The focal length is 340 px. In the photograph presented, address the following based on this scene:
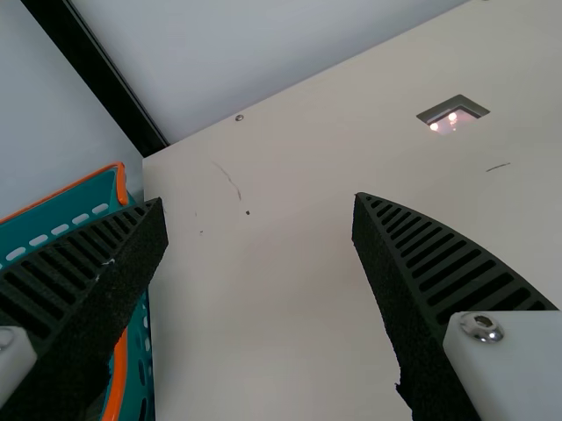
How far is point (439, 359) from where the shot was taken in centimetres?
6.9

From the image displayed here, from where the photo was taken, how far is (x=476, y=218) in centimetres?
30.1

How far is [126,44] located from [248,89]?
196mm

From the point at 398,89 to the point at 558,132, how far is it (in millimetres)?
193

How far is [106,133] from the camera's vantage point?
0.56 m

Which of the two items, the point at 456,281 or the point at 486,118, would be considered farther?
the point at 486,118

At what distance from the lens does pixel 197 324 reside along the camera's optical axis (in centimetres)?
31.9

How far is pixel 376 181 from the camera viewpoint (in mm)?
366

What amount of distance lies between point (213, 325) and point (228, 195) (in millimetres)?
166

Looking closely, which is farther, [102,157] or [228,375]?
[102,157]

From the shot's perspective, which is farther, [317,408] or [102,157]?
[102,157]

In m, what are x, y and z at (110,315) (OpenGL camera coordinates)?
(-0.047, -0.030, -0.094)

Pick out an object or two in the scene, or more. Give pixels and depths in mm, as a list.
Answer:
- basket (88, 199): 493 mm

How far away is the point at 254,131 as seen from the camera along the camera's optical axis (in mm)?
502

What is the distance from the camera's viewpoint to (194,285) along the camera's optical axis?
0.35 meters

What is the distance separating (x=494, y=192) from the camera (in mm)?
313

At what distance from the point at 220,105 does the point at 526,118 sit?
1.427 ft

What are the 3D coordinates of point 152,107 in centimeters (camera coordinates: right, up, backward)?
(-20.8, 15.8, -55.0)
